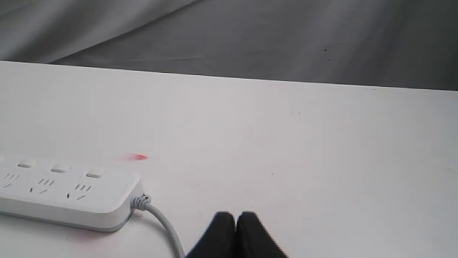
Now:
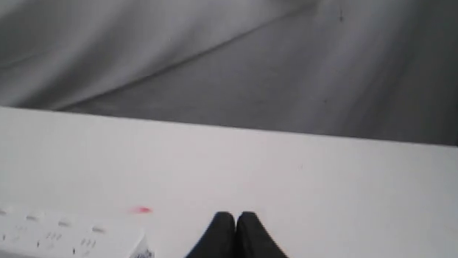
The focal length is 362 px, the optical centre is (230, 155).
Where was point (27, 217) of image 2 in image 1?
[19, 165]
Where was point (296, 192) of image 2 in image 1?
[293, 137]
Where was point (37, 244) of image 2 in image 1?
[30, 189]
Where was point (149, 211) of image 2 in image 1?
[145, 158]
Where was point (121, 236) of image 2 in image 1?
[115, 181]
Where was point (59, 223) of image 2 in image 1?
[52, 170]
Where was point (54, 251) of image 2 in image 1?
[47, 196]
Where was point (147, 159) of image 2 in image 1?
[141, 109]
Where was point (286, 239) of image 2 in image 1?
[282, 181]
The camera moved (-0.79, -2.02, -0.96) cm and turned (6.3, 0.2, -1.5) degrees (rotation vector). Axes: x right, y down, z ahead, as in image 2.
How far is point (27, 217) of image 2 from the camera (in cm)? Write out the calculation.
Same point in image 1: (19, 165)
Lens distortion: small
Without the rotation = (19, 165) rotated by (-6.3, -0.2, 1.5) degrees = (15, 200)
Parallax in y = 200 - 217 = -17 px
Pixels from centre = 200 - 155 = 45 px
Depth = (focal length * move down - pixels from centre * move ahead) / parallax = (362 * (-2.02) - 45 * (-0.96)) / (-17) = (-731.24 - (-43.2)) / (-17) = -688.04 / (-17) = 40.5 cm
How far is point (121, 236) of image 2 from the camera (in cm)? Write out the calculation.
Same point in image 1: (115, 181)
Lens distortion: small
Without the rotation = (115, 181) rotated by (-6.3, -0.2, 1.5) degrees = (111, 218)
Parallax in y = 218 - 236 = -18 px
Pixels from centre = 218 - 155 = 63 px
Depth = (focal length * move down - pixels from centre * move ahead) / parallax = (362 * (-2.02) - 63 * (-0.96)) / (-18) = (-731.24 - (-60.48)) / (-18) = -670.76 / (-18) = 37.3 cm
